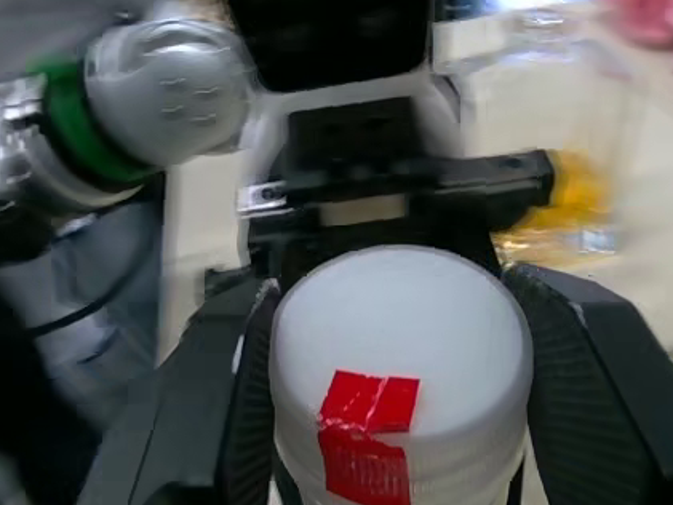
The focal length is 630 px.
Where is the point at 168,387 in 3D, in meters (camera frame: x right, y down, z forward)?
(-0.018, 0.015, 0.068)

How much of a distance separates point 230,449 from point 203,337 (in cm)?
1.8

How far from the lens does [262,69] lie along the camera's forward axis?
0.128 m

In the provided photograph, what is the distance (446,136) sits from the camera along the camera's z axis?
0.486 feet

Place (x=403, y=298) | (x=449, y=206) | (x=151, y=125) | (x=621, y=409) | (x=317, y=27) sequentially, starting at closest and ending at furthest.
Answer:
(x=621, y=409)
(x=403, y=298)
(x=317, y=27)
(x=449, y=206)
(x=151, y=125)

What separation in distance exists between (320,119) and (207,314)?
7.7 centimetres

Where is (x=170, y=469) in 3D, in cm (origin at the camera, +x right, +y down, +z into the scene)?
(-1.6, 2.1, 5.9)

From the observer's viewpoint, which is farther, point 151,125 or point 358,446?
point 151,125

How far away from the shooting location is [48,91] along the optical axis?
24.8 cm

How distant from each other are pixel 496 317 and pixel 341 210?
6.3cm

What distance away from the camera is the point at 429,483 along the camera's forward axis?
0.260ft

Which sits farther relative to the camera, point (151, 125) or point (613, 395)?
point (151, 125)

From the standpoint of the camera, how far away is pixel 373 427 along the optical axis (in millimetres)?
75

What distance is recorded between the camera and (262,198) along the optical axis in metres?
0.148

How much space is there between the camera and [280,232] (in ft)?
0.474

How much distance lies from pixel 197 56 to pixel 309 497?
17.8 centimetres

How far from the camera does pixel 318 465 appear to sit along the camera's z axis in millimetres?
82

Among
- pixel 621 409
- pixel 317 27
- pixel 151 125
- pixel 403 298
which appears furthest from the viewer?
pixel 151 125

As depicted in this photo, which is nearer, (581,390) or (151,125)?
(581,390)

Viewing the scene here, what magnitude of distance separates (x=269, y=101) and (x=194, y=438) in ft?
0.308

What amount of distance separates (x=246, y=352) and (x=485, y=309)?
1.34 inches

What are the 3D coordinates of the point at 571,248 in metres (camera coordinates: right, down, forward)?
(0.138, -0.002, 0.368)

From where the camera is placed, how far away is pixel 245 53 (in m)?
0.124
